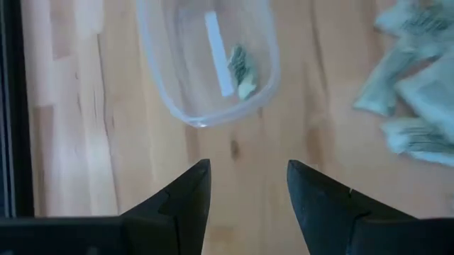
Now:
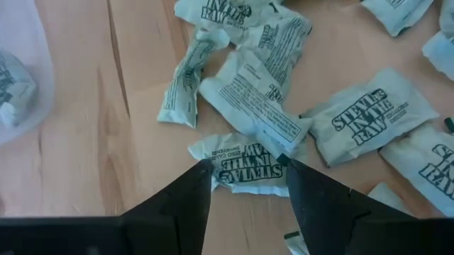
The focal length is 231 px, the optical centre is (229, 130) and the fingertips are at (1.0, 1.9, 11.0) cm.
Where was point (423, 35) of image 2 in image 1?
out of view
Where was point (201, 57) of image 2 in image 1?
[404, 64]
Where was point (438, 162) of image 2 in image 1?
out of view
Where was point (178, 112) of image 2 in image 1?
[373, 103]
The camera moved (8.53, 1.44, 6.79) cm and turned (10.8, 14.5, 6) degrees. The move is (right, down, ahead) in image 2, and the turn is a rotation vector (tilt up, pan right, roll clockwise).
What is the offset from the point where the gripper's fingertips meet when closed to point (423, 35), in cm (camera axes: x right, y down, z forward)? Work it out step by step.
Match in image 1: out of view, so can't triangulate
Estimated depth ~ 11.8 cm
Right of the camera ~ 10.1 cm
Down from the camera ~ -5.0 cm
Offset = (right, down, depth) - fingertips = (10.1, -5.0, 11.8) - (1.0, 1.9, 11.0) = (9.1, -6.9, 0.8) cm
If I closed now, would that point be between the fingertips? no
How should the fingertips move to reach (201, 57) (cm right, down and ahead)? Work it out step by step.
Match in image 1: (404, 64)
Lens distortion: small
With the camera's turn undone = (404, 64) rotated by (-10.8, -14.5, -6) degrees = (317, 103)
Disparity in x = 317 - 201 = 116 px
Pixels from centre = 317 - 229 = 88 px
Depth = (focal length * move right - pixels from centre * move ahead) / disparity = (231 * 8.53 - 88 * 6.79) / 116 = (1970.43 - 597.52) / 116 = 1372.91 / 116 = 11.8 cm
Right of the camera = (x - centre x) * depth / focal length = (201 - 229) * 11.8 / 231 = -1.4 cm
Down from the camera = (y - centre y) * depth / focal length = (57 - 130) * 11.8 / 231 = -3.7 cm
Offset = (right, down, depth) - fingertips = (-1.4, -3.7, 11.8) - (1.0, 1.9, 11.0) = (-2.4, -5.6, 0.8) cm
If I closed now, would that point be between the fingertips? no
